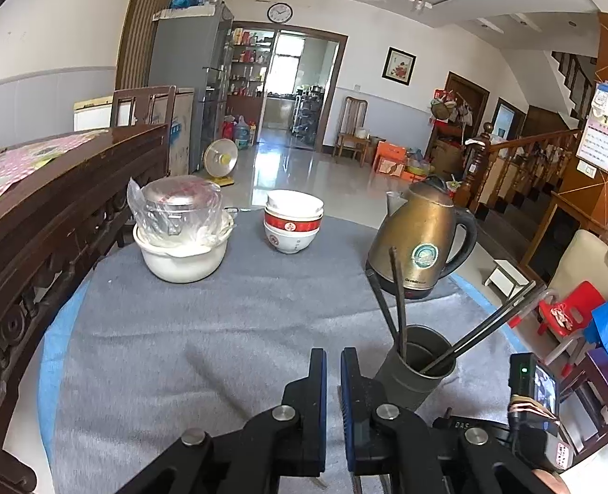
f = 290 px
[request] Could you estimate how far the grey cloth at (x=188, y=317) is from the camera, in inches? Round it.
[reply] The depth is 16 in.
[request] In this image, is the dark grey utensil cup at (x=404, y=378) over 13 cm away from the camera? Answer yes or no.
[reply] Yes.
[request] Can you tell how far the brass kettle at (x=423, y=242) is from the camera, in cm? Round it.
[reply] Its depth is about 49 cm.
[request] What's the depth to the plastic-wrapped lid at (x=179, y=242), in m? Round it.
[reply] Depth: 0.42 m.
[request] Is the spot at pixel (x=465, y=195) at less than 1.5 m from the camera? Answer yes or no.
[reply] No.
